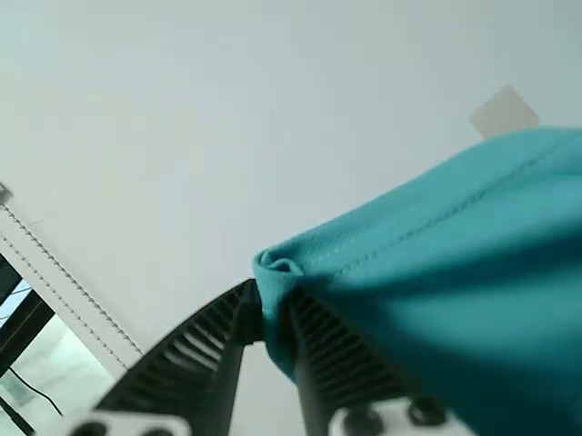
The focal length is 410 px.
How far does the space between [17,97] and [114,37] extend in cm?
9.5

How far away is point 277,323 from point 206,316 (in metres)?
0.024

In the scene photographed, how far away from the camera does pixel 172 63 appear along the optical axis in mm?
328

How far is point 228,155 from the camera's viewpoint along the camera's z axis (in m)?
0.331

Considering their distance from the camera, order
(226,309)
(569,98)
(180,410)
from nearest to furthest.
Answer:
(180,410) → (226,309) → (569,98)

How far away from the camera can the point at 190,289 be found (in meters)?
0.344

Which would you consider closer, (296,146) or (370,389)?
(370,389)

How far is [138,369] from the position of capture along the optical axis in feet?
0.295

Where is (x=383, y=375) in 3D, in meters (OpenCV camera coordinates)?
(0.021, 0.034, 0.088)

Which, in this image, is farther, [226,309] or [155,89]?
[155,89]

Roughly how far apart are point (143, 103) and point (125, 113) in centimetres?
1.6

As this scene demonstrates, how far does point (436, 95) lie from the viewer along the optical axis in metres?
0.315

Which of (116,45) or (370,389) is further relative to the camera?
(116,45)

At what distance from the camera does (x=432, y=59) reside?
1.026ft

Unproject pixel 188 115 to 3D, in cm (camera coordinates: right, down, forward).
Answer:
(-7.6, -7.8, 33.1)

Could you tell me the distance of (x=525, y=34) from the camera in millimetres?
306

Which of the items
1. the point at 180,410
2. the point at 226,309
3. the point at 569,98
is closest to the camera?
the point at 180,410

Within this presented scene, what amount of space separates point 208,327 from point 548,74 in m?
0.321

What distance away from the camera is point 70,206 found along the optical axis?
1.126 ft

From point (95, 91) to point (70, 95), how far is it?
0.071 feet

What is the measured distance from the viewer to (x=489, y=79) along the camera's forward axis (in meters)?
0.311

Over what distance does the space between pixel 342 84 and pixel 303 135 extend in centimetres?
4.9

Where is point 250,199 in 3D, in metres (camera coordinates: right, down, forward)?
(-0.027, -0.012, 0.333)
